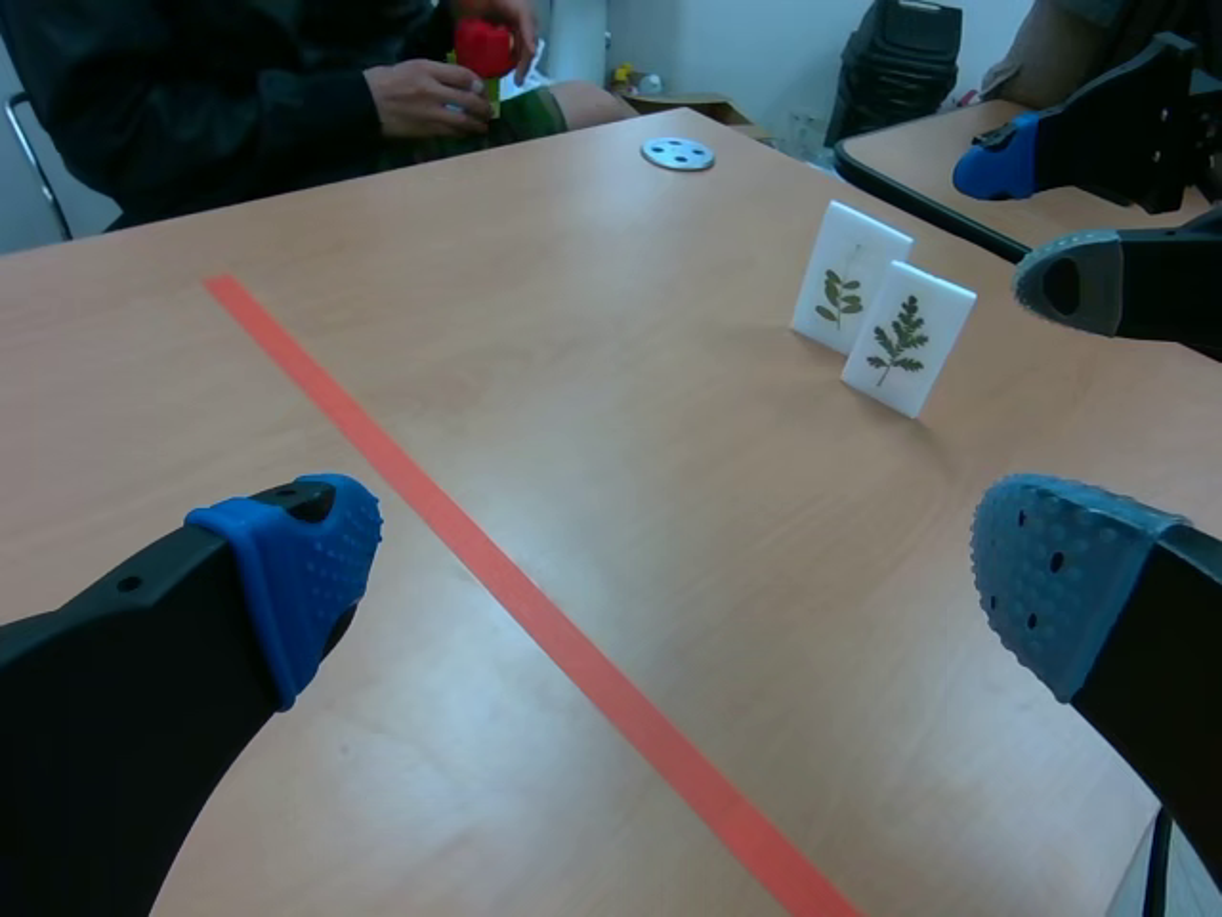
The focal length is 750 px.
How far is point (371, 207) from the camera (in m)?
0.57
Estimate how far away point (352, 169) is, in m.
0.73
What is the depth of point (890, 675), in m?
0.34
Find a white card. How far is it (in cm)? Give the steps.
Position in the image: (854, 247)
Edge pixels: (813, 339), (873, 220)
Size in the image = √((873 - 813)² + (339 - 220)²) = 133 px
Physical size ≈ 9.1 cm
Depth = focal length · physical size / size in the image = 750 · 9.1 / 133 = 51.3 cm
